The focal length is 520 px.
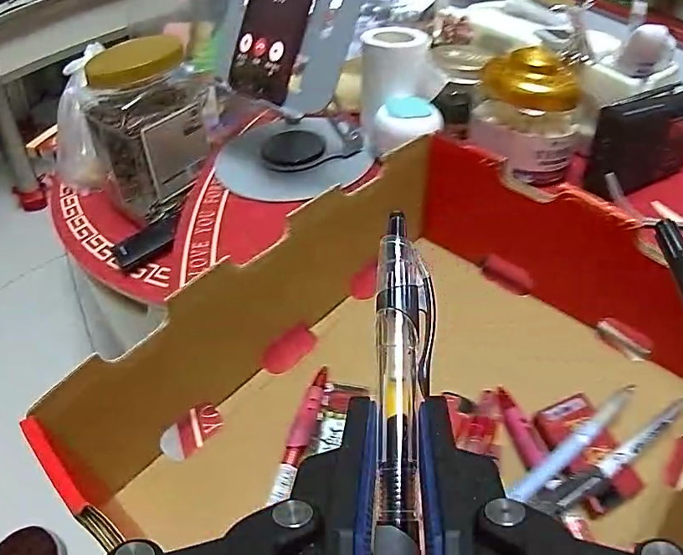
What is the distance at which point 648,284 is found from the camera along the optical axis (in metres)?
0.262

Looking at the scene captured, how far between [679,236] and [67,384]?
0.762 feet

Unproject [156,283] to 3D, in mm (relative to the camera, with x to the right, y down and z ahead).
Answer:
(-178, 5, 473)

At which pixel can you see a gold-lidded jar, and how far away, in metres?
(533, 107), 0.387 metres

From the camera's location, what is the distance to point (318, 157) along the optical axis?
45.8 centimetres

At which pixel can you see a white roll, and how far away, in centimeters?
[395,57], 43.1 centimeters

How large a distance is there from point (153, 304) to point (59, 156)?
0.280 metres

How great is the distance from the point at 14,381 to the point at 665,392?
995mm

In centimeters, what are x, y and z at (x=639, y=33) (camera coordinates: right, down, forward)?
(25.2, -21.5, 35.4)

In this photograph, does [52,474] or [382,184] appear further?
[382,184]

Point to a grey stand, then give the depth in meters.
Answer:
(333, 31), 0.349 meters

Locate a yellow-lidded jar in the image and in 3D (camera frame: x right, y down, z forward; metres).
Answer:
(140, 124), at (-0.195, -0.145, 0.452)

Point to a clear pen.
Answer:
(399,350)

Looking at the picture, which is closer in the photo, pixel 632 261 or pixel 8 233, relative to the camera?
pixel 632 261

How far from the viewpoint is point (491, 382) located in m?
0.287

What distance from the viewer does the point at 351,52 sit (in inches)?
19.10

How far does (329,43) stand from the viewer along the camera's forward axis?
35.4 centimetres

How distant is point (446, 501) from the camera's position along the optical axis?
3.29 inches

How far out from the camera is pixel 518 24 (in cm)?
47.5

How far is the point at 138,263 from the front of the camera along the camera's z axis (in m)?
0.480

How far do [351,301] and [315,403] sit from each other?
0.286 ft

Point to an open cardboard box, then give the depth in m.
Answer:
[240,333], 0.272 m

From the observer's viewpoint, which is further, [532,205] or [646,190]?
[646,190]
